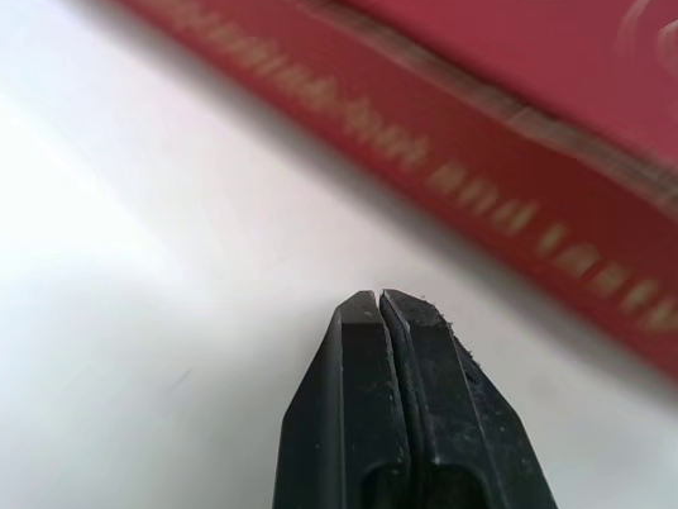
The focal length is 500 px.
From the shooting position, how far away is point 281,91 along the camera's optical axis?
11.9 centimetres

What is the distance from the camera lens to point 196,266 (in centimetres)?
11.0

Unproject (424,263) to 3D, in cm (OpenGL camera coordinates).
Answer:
(1.9, -0.2, -11.3)

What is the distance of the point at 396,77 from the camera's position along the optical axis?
0.304 ft

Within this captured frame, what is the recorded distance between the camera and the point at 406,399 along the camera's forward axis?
0.212 feet

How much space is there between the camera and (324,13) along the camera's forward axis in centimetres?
9.7

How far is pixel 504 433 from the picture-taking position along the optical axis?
61mm

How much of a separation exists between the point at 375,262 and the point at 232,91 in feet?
0.199

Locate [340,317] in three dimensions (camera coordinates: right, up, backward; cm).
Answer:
(0.0, -1.0, -7.7)

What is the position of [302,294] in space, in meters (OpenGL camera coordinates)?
(-0.008, -0.009, -0.107)

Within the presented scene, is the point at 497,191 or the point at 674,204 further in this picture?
the point at 497,191

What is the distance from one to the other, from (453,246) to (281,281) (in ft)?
0.131

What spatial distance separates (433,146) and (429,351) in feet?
0.148

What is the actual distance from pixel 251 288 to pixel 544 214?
61mm

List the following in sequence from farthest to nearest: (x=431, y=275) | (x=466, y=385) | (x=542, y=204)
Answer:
(x=431, y=275) → (x=542, y=204) → (x=466, y=385)

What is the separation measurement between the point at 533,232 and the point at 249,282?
59 mm

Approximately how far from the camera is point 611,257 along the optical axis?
0.287ft

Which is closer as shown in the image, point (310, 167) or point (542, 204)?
point (542, 204)

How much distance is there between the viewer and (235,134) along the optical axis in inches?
4.97

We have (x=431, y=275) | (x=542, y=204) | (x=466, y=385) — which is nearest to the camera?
(x=466, y=385)

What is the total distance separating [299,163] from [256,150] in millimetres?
12

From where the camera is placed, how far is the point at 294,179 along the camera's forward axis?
12.2cm

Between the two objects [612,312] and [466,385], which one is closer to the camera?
[466,385]
